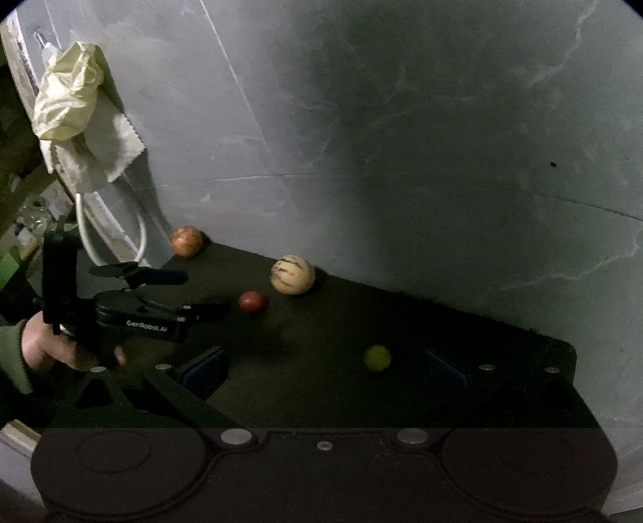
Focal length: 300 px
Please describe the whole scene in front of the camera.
Several round, fruit-like items of different colours are spread out on a dark surface beside a grey, marble-look wall. On the left, a hand holds a black device, with a pale cloth and a white curved tube nearby. The dark parts of a gripper fill the bottom of the view.
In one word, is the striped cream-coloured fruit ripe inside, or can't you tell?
Unknown
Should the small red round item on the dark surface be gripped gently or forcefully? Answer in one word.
Gently
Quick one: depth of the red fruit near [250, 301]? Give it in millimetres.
377mm
